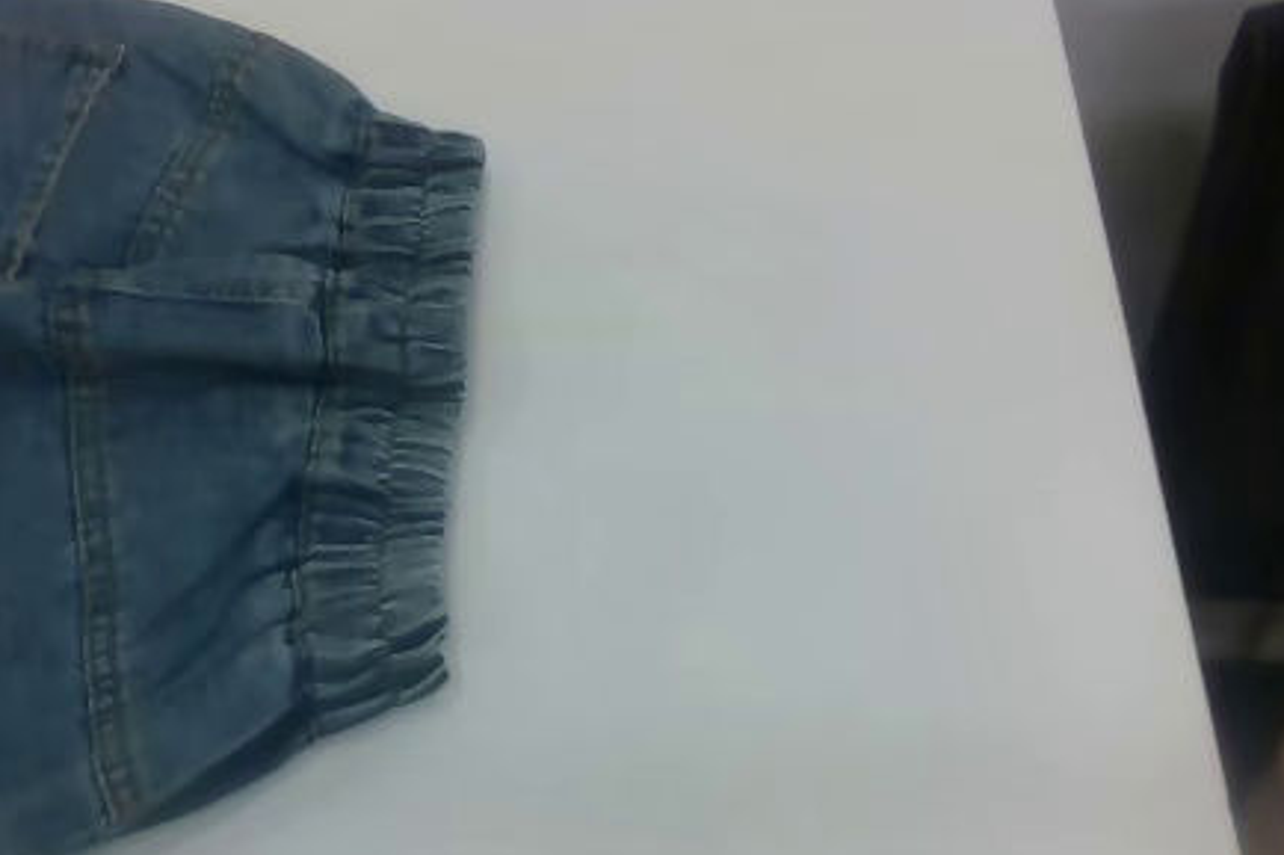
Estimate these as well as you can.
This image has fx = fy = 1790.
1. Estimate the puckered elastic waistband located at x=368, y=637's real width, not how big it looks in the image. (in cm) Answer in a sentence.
It's about 4 cm across.
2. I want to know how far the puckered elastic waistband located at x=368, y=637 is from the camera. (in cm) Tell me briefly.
49 cm.
